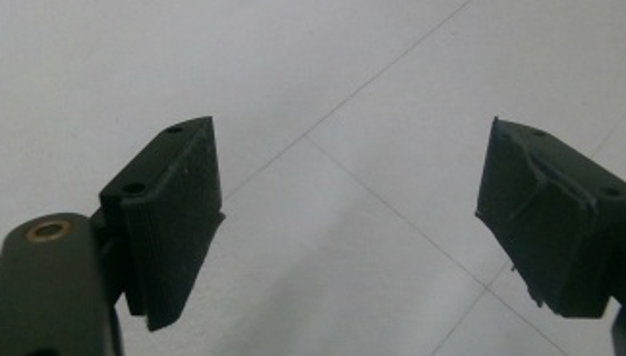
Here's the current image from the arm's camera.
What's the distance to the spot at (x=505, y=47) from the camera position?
0.199 meters
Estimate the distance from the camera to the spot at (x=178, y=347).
0.139 meters
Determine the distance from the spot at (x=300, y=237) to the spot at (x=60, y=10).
0.180 meters
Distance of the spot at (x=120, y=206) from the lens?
0.077 meters
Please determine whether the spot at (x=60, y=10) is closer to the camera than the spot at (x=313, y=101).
Nope
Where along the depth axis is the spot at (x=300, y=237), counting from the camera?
0.156 meters
